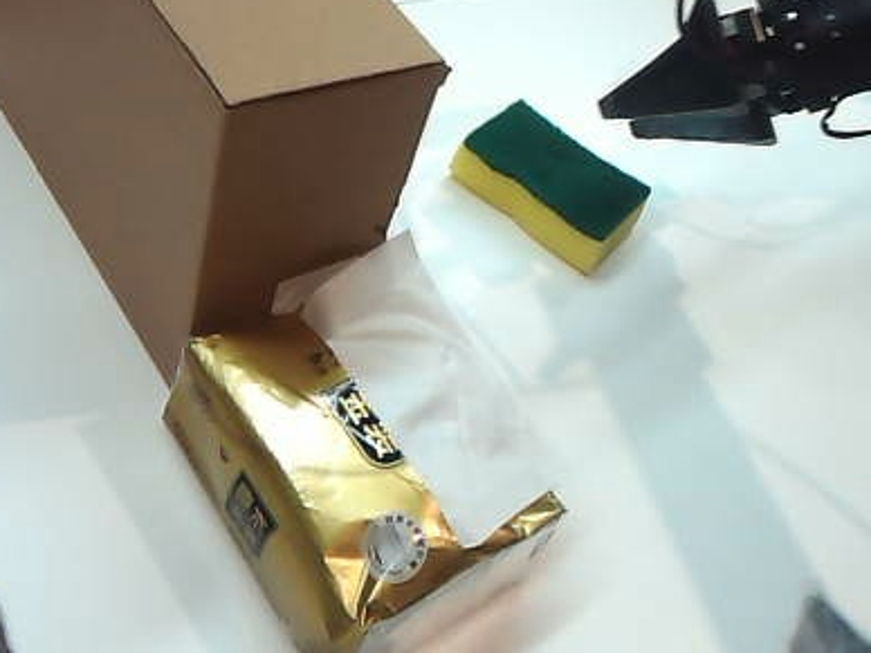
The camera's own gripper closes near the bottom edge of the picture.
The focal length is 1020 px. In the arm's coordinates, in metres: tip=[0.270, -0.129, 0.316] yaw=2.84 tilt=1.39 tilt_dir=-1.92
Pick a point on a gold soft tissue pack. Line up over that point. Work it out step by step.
Gold soft tissue pack: pixel (346, 503)
Going straight down, the gripper lands: below the image
Error right in the image ≈ 0.014 m
Error up in the image ≈ 0.168 m
Image right, in the arm's axes = (cos(yaw), sin(yaw)) = (cos(2.84), sin(2.84)) = (-0.955, 0.297)
Image up, in the arm's axes = (-sin(yaw), cos(yaw)) = (-0.297, -0.955)
Move = error right × image right + error up × image up = 0.014 × (-0.955, 0.297) + 0.168 × (-0.297, -0.955) = (-0.063, -0.156) m
New position = tip + move = (0.270, -0.129) + (-0.063, -0.156) = (0.207, -0.285) m
Length of the move = √((-0.063)² + (-0.156)²) = 0.168 m
Lined up already (within 0.02 m)? 0.168 ≥ 0.02, so no
